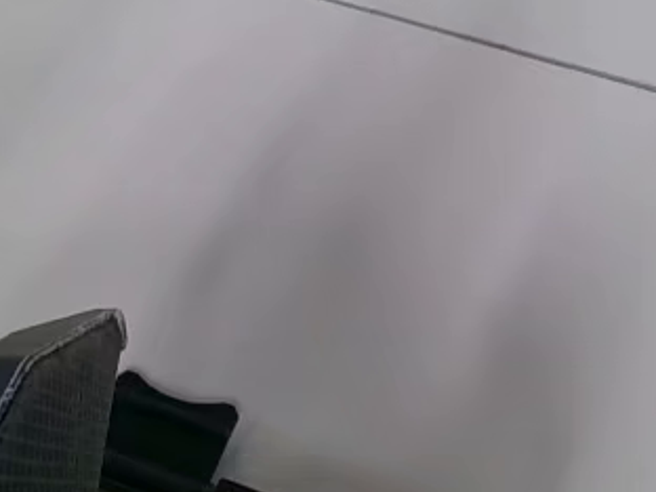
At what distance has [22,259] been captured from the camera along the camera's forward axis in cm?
22.9

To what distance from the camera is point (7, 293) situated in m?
0.224

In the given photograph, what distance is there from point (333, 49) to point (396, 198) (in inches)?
2.29

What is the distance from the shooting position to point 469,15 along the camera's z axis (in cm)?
25.8

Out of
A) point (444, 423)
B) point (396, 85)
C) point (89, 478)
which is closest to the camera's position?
point (89, 478)

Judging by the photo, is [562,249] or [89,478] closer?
[89,478]

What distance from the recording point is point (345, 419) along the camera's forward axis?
197 mm

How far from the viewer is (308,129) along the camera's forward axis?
0.242 m

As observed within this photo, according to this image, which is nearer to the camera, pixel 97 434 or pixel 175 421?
pixel 97 434

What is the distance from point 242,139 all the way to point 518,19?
3.58 inches

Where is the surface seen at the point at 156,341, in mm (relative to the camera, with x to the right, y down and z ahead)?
(-44, 25, 212)

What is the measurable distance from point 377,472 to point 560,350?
53 millimetres

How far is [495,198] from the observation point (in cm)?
22.4

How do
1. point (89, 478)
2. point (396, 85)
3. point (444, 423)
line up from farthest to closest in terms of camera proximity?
point (396, 85)
point (444, 423)
point (89, 478)

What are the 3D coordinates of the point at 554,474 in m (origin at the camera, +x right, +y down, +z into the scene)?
(0.050, 0.051, 0.184)

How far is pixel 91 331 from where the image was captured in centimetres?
9.3

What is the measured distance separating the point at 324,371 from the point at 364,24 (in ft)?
0.377

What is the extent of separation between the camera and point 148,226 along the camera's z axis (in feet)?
0.756

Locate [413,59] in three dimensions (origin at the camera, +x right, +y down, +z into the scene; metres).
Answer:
(0.025, -0.055, 0.252)

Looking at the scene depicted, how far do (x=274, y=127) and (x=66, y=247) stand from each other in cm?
6.9

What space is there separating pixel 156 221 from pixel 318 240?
0.151 ft

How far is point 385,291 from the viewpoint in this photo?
0.213 m
